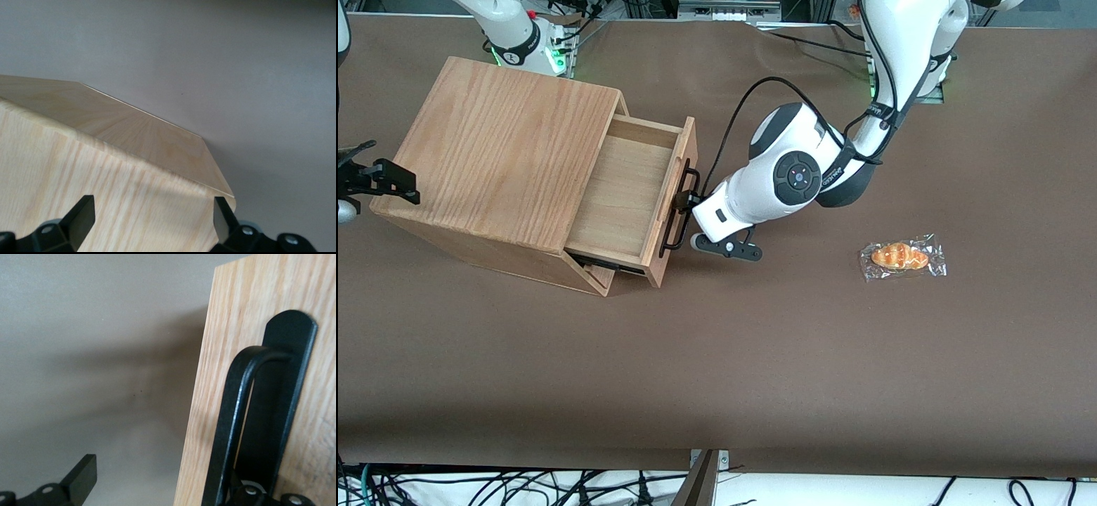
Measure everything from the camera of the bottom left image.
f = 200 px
Next, the distance between the handle @ (236,412) and the point at (100,396).
Answer:
26 centimetres
Report the point-to-point distance between the point at (60,271) and the point at (23,452).
Answer:
26 centimetres
I need to know if the point at (189,323) is closer than 73 centimetres to the camera. Write 1 for yes and 0 for no.
Answer:
1
The point at (61,408) to the point at (16,275), how far?
Answer:
18 centimetres
Checking: how far is the handle @ (236,412) from my camera right now?
Answer:
11 centimetres
